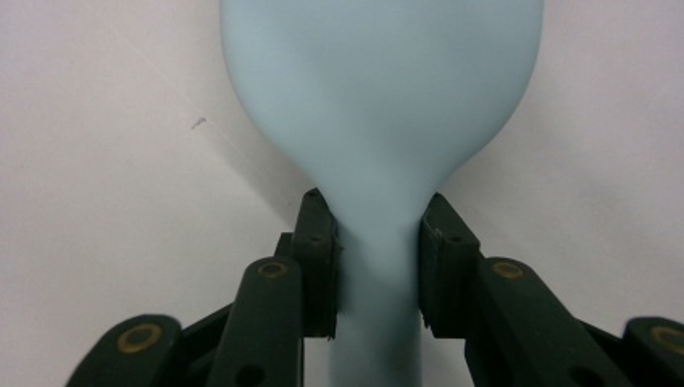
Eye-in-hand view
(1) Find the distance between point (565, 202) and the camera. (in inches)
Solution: 4.6 in.
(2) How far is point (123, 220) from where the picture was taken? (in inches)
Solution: 4.7 in.
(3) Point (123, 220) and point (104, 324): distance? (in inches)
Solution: 1.5 in.
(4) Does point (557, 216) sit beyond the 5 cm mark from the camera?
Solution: Yes.
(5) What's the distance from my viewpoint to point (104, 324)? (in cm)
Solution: 12.1 cm.
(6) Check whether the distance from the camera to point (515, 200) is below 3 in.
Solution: No.
